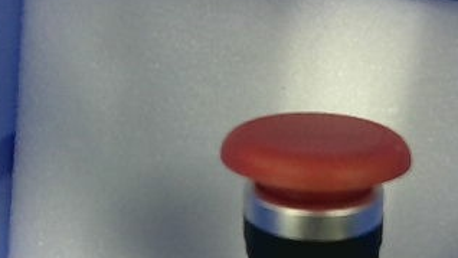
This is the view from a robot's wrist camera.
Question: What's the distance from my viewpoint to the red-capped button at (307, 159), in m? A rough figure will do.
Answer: 0.13 m

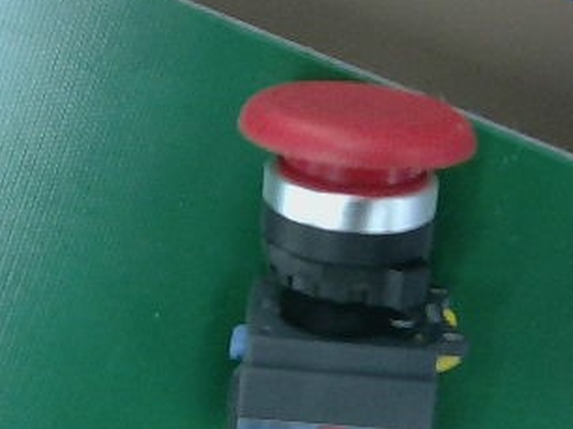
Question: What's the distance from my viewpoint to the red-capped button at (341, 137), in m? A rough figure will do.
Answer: 0.14 m

